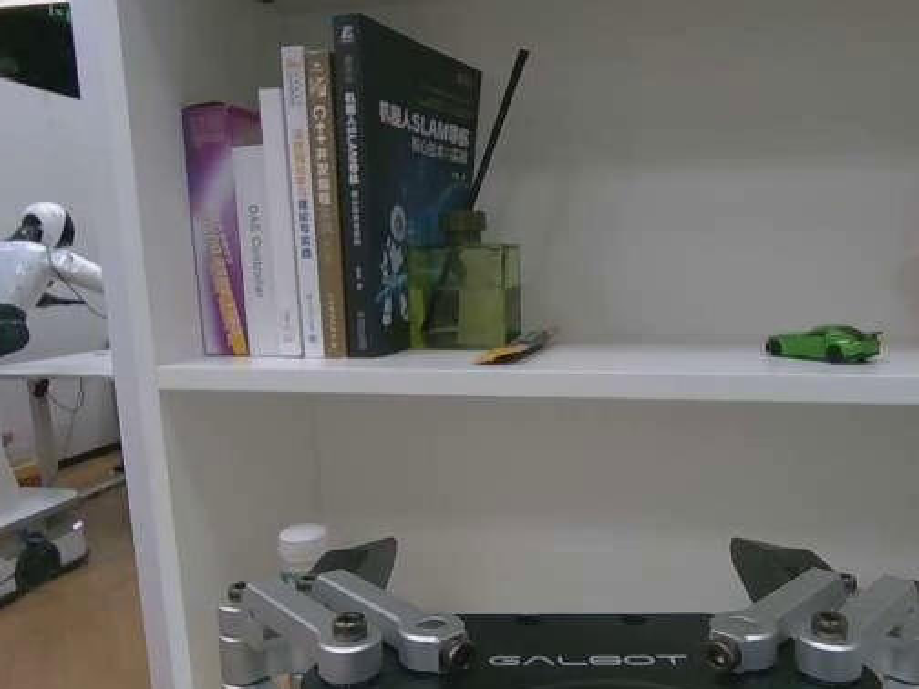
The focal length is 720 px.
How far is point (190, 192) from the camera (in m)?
0.587
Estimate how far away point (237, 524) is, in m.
0.662
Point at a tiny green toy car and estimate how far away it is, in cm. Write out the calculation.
Location: (821, 343)
Endpoints: (764, 344), (881, 344)
Span in pixels = 881 - 764 = 117 px
Real span ≈ 8.0 cm
Distance from the camera = focal length * real span / span in pixels = 720 * 8.0 / 117 = 49.2 cm
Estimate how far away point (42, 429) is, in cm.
333.8
